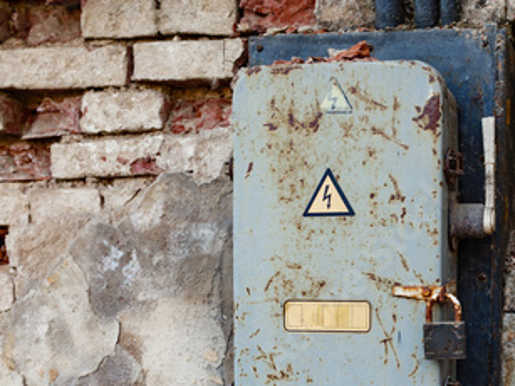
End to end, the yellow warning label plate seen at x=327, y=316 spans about 0.13 metres.
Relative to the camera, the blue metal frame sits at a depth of 1.73 metres.
